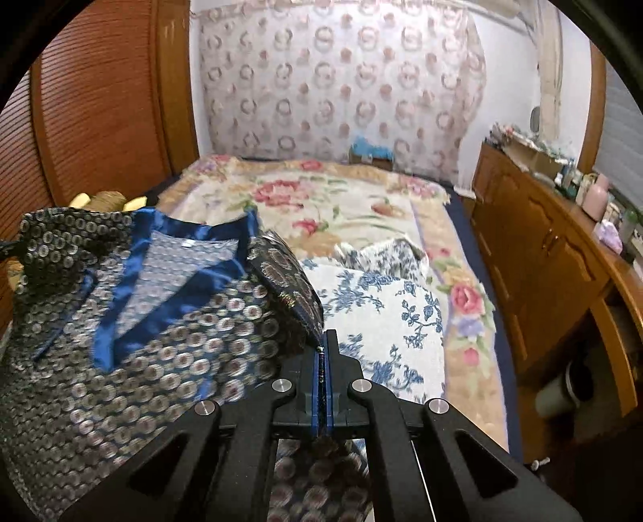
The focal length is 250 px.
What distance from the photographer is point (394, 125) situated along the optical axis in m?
1.572

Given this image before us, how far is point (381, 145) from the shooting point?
1702mm

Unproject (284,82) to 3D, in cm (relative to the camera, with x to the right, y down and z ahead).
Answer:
(-31.2, -147.9, 147.9)

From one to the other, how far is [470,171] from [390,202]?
1195 mm

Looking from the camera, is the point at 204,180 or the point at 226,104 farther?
the point at 226,104

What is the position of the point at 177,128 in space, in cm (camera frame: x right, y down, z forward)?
(-96.2, -95.5, 121.4)

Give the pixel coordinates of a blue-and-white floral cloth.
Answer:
(386,321)

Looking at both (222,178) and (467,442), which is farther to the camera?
(222,178)

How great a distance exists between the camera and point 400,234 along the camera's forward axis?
33.01 inches

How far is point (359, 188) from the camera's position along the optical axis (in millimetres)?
1085

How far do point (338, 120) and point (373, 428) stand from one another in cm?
200.8

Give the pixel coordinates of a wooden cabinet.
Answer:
(543,261)

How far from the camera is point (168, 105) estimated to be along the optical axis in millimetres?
978

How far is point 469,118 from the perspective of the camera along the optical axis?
1339 mm

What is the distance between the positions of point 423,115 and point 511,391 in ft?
5.932

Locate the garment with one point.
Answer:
[141, 341]

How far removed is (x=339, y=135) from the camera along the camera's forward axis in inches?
68.16

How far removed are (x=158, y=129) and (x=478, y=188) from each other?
2.143 meters

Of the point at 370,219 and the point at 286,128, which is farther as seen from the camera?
the point at 286,128

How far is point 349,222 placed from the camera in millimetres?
872
